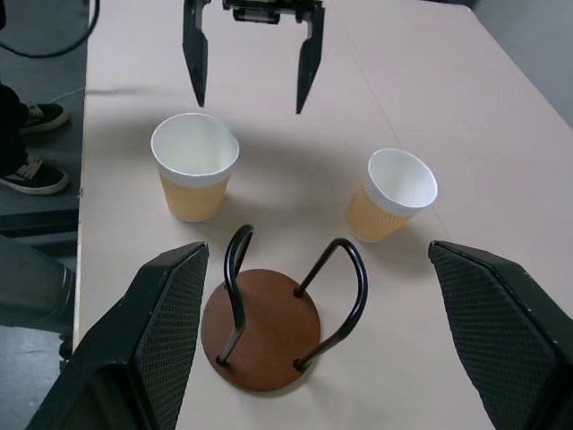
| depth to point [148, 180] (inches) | 14.4 |
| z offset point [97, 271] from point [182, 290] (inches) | 8.9 |
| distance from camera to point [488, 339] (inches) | 3.0 |
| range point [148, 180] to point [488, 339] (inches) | 13.8 |
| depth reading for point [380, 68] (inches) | 22.6 |
